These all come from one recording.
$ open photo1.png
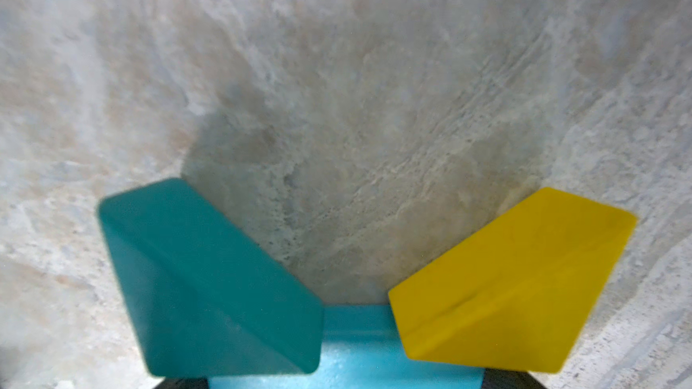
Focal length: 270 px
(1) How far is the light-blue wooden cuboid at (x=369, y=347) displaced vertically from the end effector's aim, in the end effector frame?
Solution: Up: 2.1cm
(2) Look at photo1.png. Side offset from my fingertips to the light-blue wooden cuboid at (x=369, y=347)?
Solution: Right: 0.7cm
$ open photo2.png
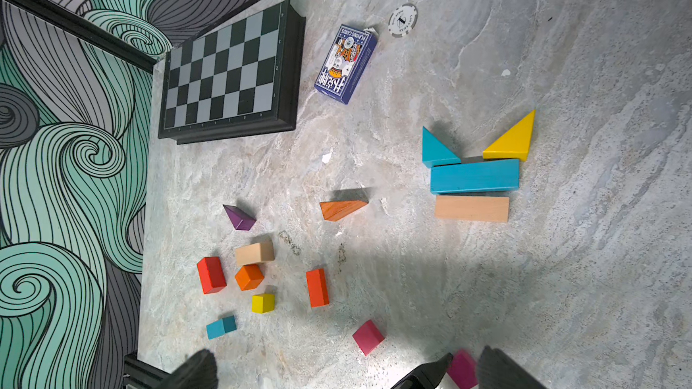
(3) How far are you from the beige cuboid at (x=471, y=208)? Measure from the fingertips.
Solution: Around 25.8cm
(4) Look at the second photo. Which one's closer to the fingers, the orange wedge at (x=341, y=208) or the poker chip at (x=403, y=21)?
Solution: The orange wedge
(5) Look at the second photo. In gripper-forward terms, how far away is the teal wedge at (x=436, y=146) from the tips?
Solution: Around 25.2cm
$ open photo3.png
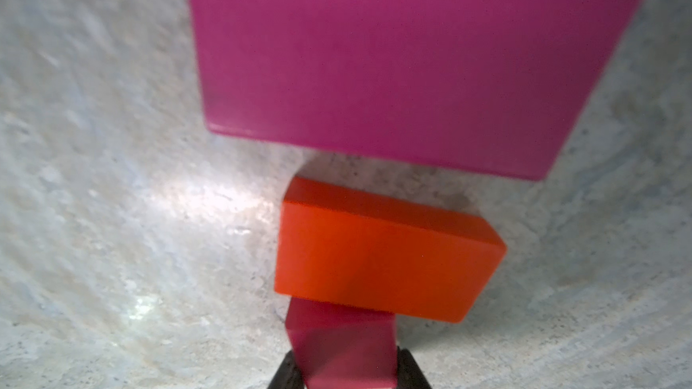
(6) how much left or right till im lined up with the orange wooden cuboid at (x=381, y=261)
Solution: Right: 0.9cm
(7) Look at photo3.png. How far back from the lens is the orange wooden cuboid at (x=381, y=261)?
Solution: Around 6.5cm
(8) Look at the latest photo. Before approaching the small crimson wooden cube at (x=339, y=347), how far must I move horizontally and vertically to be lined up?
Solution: Left: 0.2cm and up: 2.4cm
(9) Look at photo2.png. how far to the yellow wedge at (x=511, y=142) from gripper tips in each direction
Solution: Right: 17.2cm, up: 4.1cm and forward: 22.8cm
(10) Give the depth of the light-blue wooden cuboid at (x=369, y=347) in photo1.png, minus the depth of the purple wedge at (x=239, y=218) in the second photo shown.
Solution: -37.2cm
